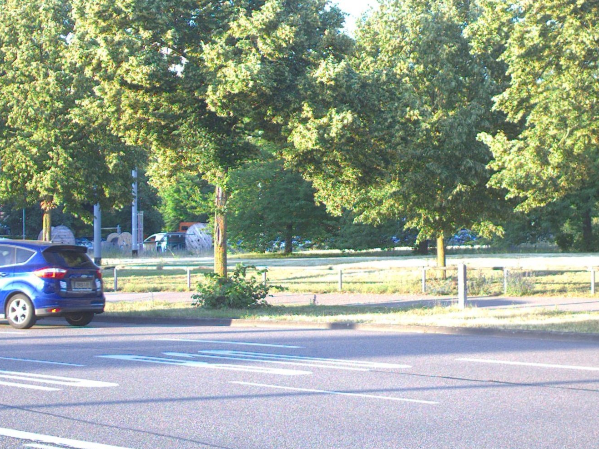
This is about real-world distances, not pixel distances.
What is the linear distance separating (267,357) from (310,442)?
909 centimetres

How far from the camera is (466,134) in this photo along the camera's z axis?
121ft

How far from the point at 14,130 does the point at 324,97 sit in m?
15.5

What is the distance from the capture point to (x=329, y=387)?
16.6 meters

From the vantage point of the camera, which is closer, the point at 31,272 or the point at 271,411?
the point at 271,411

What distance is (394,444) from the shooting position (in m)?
11.9

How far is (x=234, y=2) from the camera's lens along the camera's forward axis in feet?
105

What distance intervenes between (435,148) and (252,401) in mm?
23225

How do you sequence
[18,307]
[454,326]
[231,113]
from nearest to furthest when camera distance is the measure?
1. [454,326]
2. [18,307]
3. [231,113]

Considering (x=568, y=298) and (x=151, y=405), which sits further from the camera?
(x=568, y=298)

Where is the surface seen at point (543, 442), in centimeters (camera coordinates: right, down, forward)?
(188, 167, 1198)

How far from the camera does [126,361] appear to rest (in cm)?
2001

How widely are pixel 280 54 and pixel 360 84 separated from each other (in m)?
1.73

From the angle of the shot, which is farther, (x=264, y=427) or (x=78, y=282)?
(x=78, y=282)

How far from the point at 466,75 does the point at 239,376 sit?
20.9m

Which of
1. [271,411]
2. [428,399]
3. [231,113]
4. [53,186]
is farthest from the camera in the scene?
[53,186]

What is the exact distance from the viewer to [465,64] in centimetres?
3748

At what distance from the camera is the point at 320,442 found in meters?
11.9

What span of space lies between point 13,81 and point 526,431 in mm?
33779

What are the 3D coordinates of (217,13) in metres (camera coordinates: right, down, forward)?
(-1.80, -4.59, 34.16)

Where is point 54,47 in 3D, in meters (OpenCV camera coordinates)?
(-7.04, -5.06, 44.86)

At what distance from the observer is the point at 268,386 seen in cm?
1644

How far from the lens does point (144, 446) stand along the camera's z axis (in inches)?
453
